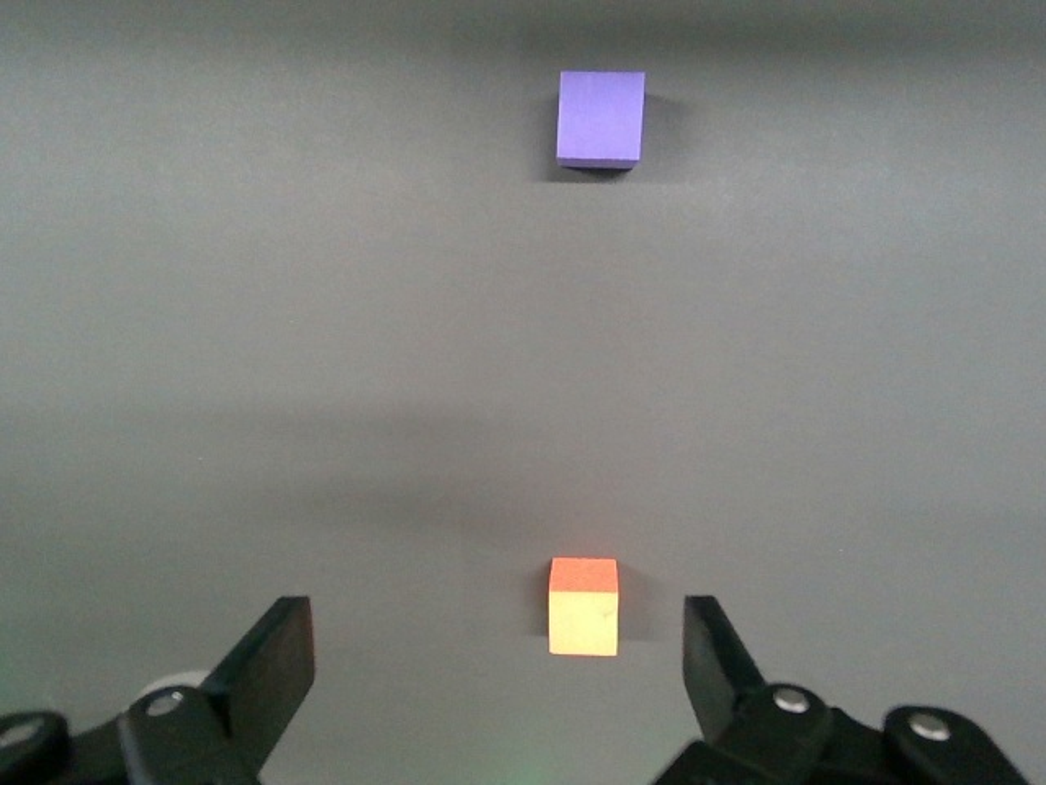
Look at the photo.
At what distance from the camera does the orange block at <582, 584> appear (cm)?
56.7 cm.
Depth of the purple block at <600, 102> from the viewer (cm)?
45.8 cm.
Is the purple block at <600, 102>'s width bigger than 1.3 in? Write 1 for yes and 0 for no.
1
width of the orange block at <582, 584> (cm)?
5.9 cm.
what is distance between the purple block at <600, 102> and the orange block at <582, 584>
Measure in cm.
39.8 cm.
